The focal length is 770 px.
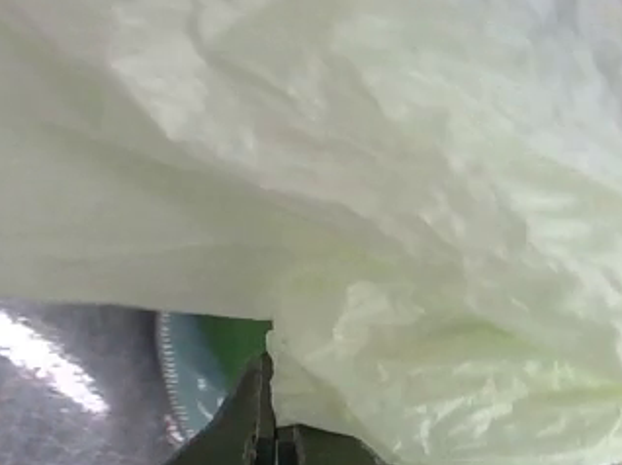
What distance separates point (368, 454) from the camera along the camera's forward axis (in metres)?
0.10

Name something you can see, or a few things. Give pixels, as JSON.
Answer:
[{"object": "crinkly pale yellow-green plastic bag", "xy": [433, 194]}]

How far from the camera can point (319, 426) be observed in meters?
0.11

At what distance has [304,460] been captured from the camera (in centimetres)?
9.4

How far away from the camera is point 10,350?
329 mm

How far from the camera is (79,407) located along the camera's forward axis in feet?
1.12

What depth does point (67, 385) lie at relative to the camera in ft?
1.11

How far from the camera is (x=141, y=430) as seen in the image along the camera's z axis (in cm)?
35.2

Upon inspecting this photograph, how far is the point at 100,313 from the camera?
1.113ft
